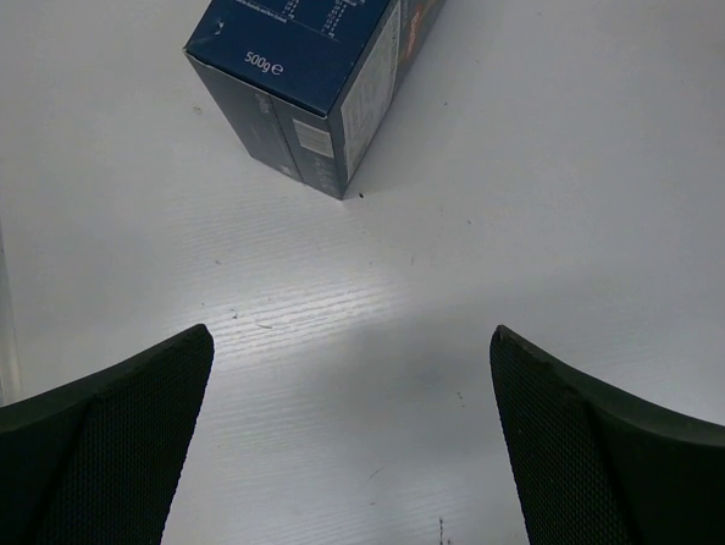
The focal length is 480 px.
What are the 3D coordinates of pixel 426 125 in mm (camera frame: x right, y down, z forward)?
(48, -110, 361)

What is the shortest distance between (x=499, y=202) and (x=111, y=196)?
0.29 meters

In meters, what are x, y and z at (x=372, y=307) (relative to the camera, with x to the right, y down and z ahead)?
(0.008, 0.025, 0.345)

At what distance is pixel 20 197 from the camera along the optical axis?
35.3cm

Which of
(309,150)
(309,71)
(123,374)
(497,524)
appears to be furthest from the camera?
(497,524)

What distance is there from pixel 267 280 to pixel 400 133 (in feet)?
0.48

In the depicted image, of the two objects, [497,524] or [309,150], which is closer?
[309,150]

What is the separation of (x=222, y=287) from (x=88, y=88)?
0.18 m

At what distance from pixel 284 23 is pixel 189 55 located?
0.05m

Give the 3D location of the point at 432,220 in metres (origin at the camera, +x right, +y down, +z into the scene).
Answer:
(0.052, -0.038, 0.353)

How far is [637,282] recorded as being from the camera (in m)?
0.35

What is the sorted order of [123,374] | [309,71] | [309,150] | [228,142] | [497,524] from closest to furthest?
[123,374], [309,71], [309,150], [497,524], [228,142]

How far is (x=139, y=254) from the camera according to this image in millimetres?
349

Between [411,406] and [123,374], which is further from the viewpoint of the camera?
[411,406]

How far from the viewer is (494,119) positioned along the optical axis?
0.36 meters

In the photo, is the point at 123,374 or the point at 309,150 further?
the point at 309,150

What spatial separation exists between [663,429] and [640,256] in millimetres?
326

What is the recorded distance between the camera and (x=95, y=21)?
1.212ft

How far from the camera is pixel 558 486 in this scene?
0.302ft

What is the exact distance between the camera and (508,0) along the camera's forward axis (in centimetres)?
37.4

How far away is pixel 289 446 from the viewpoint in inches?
13.12

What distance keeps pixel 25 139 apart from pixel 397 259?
0.958ft

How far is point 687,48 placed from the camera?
0.37m
